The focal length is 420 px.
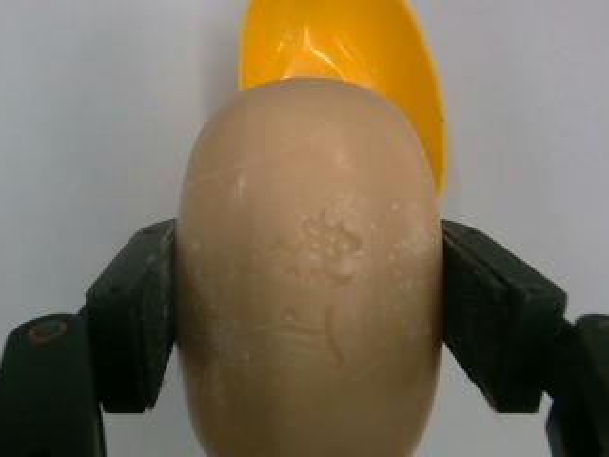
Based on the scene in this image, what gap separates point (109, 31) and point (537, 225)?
0.771 ft

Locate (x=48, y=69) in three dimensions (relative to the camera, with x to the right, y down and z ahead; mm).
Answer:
(-120, -75, 184)

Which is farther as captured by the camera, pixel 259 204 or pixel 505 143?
pixel 505 143

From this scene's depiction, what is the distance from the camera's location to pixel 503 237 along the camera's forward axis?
0.22 meters

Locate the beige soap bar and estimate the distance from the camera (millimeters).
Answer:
(311, 277), 70 millimeters

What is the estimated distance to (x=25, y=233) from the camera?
177 millimetres

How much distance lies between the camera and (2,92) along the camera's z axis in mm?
179

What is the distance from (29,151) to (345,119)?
0.17 m

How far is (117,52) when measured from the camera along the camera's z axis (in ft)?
0.62

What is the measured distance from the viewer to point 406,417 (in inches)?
3.17

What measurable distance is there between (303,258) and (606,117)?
238mm

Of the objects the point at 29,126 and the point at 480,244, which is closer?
the point at 480,244

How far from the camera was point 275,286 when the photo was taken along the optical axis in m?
0.07

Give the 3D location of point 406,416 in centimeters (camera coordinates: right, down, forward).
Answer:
(1.9, 3.6, 8.0)

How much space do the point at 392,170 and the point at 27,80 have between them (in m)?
0.19

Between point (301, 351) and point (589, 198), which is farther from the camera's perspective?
point (589, 198)

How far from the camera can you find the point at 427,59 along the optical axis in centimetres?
17.3

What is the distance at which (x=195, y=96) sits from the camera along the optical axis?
19.6cm
